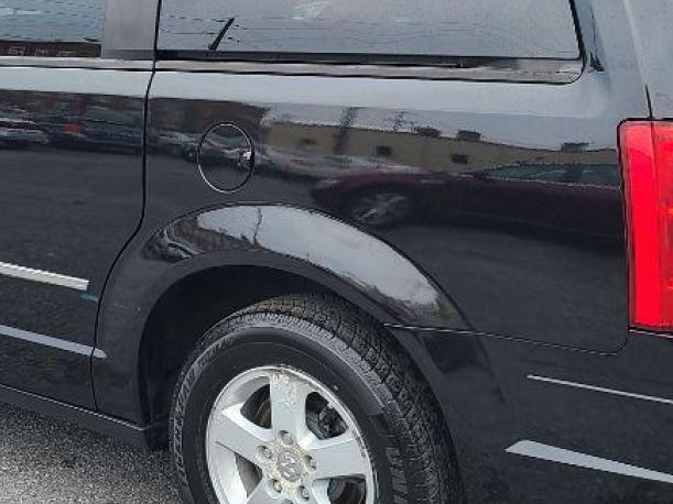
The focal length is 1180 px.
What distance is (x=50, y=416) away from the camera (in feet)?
10.3

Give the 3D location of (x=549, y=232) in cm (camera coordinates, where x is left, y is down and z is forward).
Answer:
(-40, -4, 224)

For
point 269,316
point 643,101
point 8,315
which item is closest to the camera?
point 643,101

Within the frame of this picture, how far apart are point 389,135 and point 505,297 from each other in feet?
1.31

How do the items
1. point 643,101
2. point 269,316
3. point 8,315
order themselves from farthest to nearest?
point 8,315 > point 269,316 > point 643,101

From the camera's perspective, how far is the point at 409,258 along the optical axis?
94.4 inches

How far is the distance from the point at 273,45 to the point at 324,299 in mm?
577

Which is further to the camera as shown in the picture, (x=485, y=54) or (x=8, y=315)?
(x=8, y=315)

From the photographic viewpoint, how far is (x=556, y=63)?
226 centimetres

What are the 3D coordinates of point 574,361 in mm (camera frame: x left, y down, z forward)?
(-445, 205, 2269)

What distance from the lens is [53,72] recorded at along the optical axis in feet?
9.61

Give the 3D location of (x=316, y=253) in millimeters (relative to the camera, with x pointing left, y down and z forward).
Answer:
(43, 3, 2485)

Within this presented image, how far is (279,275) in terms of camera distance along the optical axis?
8.74 feet

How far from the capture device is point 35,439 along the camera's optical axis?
3.69 m

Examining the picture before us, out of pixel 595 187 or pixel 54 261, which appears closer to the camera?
pixel 595 187

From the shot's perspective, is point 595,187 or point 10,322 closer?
point 595,187

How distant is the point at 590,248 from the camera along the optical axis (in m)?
2.21

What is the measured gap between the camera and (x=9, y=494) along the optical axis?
3300 millimetres

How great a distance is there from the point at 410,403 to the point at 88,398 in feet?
3.21

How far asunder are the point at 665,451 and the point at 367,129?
0.84 m

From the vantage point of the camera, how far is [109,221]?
2.84 meters

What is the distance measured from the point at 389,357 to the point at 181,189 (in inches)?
24.5

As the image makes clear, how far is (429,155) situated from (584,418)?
0.58 metres
